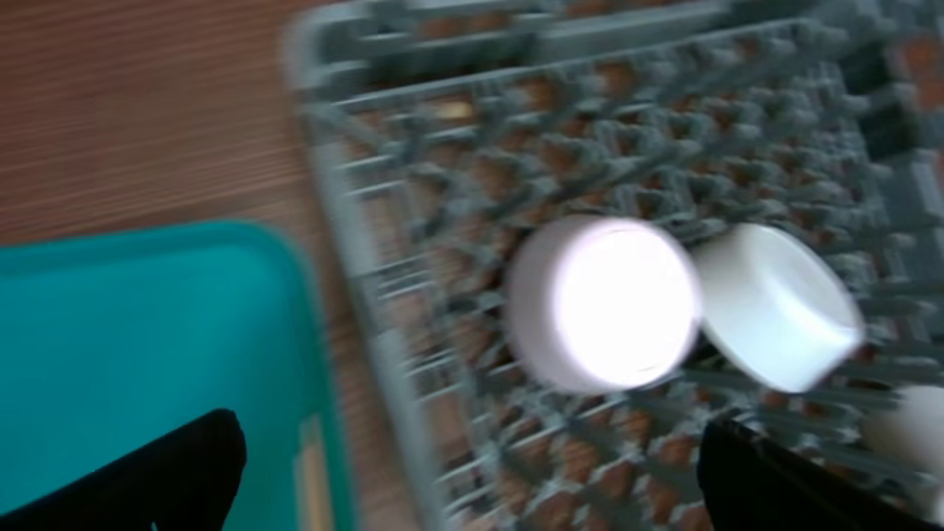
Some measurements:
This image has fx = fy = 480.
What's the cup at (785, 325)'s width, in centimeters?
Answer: My estimate is 11.1 cm.
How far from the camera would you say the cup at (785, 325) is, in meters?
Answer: About 0.285 m.
